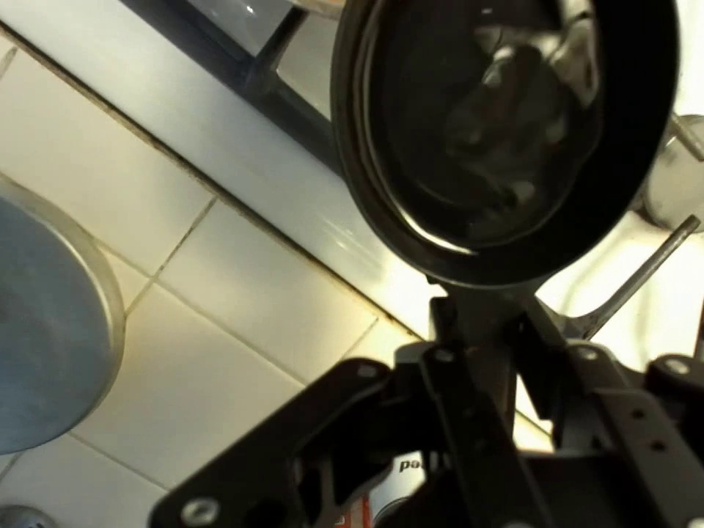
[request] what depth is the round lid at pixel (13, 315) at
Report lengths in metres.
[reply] 0.280 metres
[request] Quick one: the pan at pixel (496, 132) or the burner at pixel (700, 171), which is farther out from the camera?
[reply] the burner
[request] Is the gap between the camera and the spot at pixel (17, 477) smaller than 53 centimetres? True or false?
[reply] true
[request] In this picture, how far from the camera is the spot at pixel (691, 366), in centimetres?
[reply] 11.4 centimetres
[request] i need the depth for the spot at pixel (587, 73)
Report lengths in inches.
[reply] 5.9 inches
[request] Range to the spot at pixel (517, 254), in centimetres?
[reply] 16.0 centimetres
